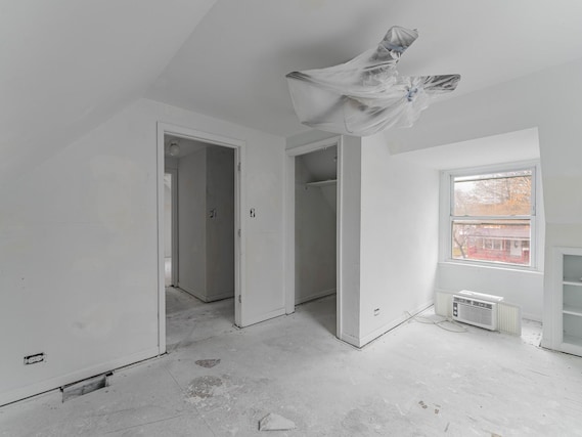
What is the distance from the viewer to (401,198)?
307 cm

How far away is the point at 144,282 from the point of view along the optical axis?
2.16 m

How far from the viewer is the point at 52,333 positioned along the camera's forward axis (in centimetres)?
175

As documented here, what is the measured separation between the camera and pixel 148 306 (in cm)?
218

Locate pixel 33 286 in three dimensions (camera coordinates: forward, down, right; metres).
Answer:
(1.69, 0.46, -1.77)

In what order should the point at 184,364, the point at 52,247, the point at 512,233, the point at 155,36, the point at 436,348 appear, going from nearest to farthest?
the point at 155,36 → the point at 52,247 → the point at 184,364 → the point at 436,348 → the point at 512,233

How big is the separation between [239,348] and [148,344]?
2.58 ft

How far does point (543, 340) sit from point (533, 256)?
3.58 ft

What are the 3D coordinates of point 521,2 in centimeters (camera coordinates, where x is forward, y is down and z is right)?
(128, -101, 107)

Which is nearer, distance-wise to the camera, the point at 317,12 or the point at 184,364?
the point at 317,12

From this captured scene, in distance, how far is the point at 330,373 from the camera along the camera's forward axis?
6.81ft

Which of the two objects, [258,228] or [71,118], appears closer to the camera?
[71,118]

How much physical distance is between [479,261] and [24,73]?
14.8 feet

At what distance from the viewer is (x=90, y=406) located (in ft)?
5.31

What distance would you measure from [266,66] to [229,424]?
2238 millimetres

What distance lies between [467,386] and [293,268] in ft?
6.35

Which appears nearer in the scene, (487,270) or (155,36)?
(155,36)

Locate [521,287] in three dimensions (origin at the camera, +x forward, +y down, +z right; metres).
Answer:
(3.24, 0.81, 2.71)

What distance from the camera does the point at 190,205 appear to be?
13.1ft

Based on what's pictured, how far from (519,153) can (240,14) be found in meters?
3.06

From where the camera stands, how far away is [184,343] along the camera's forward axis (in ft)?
8.06

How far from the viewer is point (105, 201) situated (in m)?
1.96

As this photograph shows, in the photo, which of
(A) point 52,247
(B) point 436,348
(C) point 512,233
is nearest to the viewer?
(A) point 52,247
